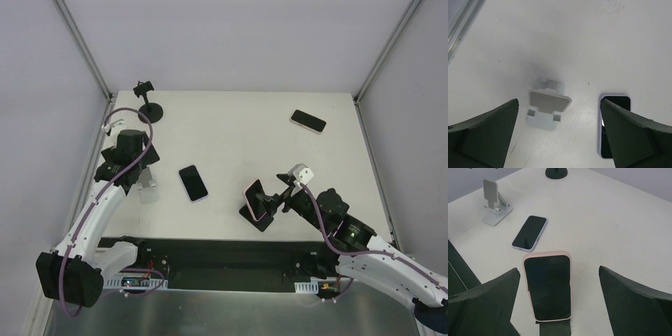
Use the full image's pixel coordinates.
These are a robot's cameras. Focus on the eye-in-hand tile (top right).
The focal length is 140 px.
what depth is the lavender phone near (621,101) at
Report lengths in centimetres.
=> 32.0
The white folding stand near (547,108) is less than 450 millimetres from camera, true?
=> yes
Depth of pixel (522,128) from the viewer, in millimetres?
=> 309
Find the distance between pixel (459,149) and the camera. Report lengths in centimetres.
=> 6.5
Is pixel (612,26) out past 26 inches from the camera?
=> no
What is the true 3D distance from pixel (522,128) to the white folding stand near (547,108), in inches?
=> 4.1
